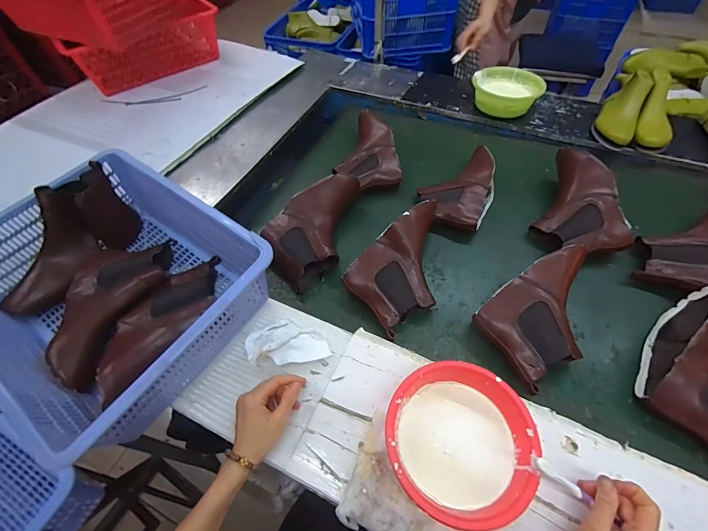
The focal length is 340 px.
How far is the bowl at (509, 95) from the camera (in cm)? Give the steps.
Opposite edges: (472, 86), (546, 86)
True size ≈ 21.8 cm
Apparent size = 546 − 472 = 74 px
Depth = focal length × true size ÷ apparent size = 340 × 21.8 ÷ 74 = 100.2 cm
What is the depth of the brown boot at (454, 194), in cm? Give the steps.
Opposite edges: (419, 199), (489, 150)
True size ≈ 20.2 cm
Apparent size = √((489 − 419)² + (199 − 150)²) = 85 px
Depth = focal length × true size ÷ apparent size = 340 × 20.2 ÷ 85 = 80.8 cm
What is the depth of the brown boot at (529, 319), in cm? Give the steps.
Opposite edges: (481, 333), (586, 249)
True size ≈ 23.4 cm
Apparent size = √((586 − 481)² + (333 − 249)²) = 134 px
Depth = focal length × true size ÷ apparent size = 340 × 23.4 ÷ 134 = 59.4 cm
